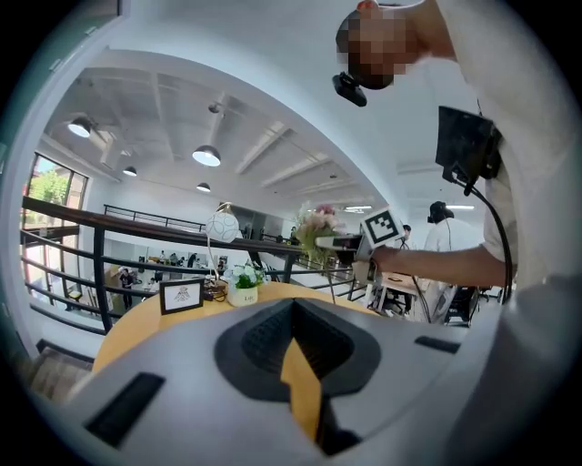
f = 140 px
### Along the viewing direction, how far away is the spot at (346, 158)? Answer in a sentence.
The spot at (346, 158) sits about 55.2 inches away.

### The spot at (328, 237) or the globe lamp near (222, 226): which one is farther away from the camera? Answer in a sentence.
The globe lamp near (222, 226) sits farther back.

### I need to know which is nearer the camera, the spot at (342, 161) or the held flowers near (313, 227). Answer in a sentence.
Pretty sure it's the held flowers near (313, 227).

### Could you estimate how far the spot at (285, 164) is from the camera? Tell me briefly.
Maybe 143.7 inches.

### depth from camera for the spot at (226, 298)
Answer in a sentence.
It's about 20.0 inches away.

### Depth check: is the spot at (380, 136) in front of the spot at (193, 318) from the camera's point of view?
no

